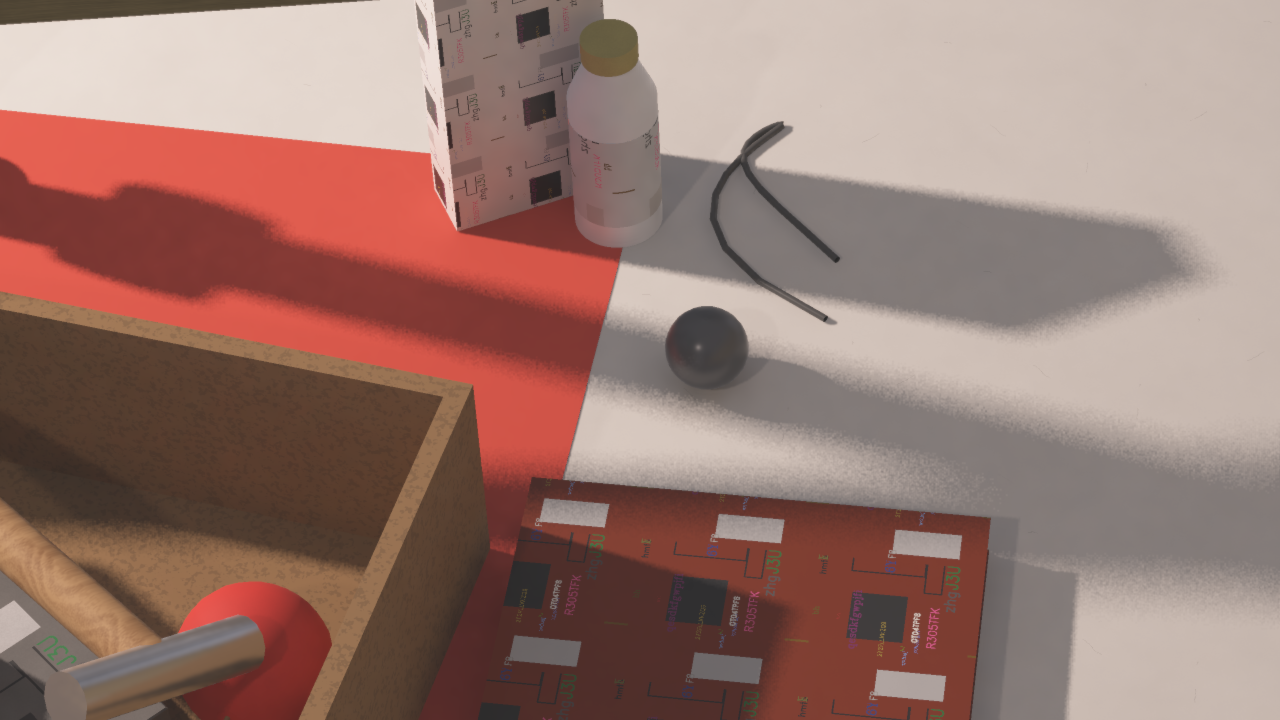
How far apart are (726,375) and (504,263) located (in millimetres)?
157

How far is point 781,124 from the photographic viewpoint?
196.9cm

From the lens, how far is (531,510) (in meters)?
1.757

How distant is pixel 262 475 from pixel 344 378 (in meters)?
0.099

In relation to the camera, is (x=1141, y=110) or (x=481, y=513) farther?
(x=1141, y=110)

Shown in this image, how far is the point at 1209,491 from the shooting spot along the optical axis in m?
1.783

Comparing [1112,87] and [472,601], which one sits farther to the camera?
[1112,87]

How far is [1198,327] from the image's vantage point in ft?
6.099

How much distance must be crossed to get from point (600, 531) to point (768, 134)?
31.4 centimetres

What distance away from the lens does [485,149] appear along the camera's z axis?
189.1cm

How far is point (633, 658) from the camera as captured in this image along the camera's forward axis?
1.692m

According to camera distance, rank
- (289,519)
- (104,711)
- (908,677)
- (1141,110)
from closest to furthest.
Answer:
(104,711), (908,677), (289,519), (1141,110)

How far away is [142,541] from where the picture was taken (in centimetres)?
178.1

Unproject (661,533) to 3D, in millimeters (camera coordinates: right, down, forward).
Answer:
(10, 84, 1743)

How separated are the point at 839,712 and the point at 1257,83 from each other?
0.512m

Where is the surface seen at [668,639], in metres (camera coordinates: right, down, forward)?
(0.014, 0.132, 1.699)

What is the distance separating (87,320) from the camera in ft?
5.656

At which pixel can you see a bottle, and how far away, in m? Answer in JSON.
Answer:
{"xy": [614, 139], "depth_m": 1.855}
